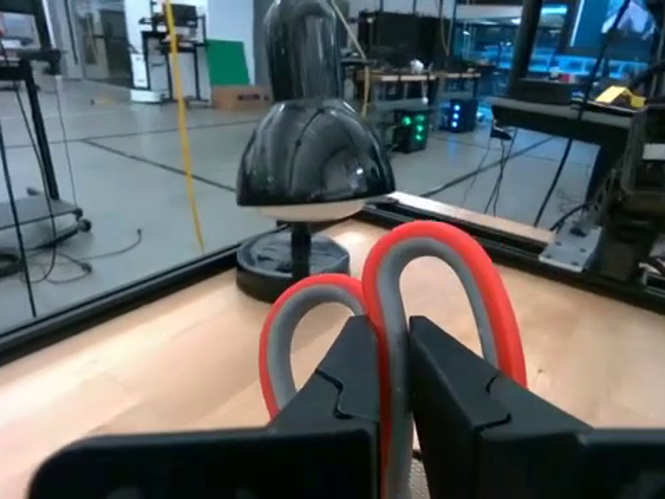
Is point 22,380 located more distant from the camera compared to the red-handled scissors near 389,298? Answer in JSON.
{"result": true}
Is point 654,173 nearer to the camera than point 146,240, or the other way round? Answer in JSON.
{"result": "point 654,173"}
Determine whether point 63,171 or point 531,331 is closer to the camera. Answer in JSON.
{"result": "point 531,331"}
Estimate depth: point 255,467. Give it in centimetres. Answer in JSON.
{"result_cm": 3.6}
What's the range from the camera to point 478,130? Give it in centimetres. Answer in JSON.
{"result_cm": 545.7}
